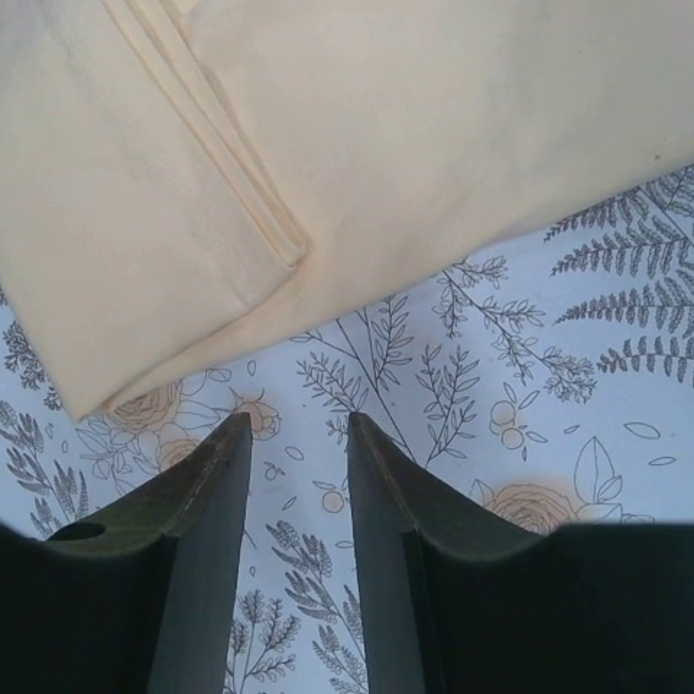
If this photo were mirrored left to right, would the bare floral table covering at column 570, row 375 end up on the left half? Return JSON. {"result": "yes"}
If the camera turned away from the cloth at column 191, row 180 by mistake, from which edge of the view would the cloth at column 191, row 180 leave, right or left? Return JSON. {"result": "left"}
